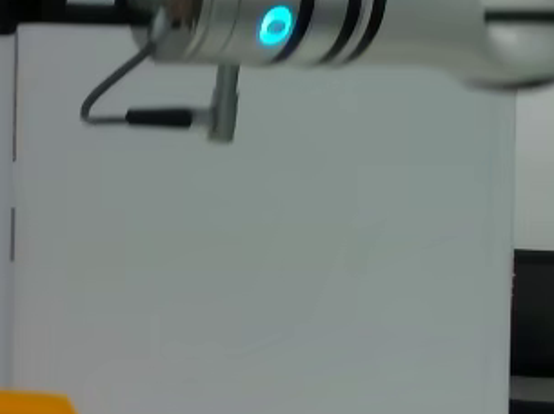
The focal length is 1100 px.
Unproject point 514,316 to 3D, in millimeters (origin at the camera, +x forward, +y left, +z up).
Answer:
(2750, -580, -269)

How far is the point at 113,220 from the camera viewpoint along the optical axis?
88.7cm

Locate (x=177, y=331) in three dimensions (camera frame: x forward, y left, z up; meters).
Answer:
(0.880, 0.080, -0.099)

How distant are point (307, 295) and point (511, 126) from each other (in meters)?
0.20

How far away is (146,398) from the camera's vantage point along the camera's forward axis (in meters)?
0.89

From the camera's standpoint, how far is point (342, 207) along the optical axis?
84.8 centimetres

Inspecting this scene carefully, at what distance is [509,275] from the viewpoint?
826 mm

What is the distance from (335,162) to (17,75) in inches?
10.70

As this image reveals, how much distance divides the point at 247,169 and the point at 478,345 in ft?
0.72

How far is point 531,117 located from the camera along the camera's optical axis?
2.80 metres

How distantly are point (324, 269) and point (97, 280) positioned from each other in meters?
0.19

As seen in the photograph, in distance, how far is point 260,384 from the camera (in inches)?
34.16

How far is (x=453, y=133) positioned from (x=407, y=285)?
0.392 ft

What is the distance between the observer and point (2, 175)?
0.89m

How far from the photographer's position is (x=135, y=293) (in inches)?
34.87

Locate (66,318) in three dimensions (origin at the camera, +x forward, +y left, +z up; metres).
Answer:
(0.898, 0.172, -0.091)

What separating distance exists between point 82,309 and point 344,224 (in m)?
0.23

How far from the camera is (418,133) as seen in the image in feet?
2.73
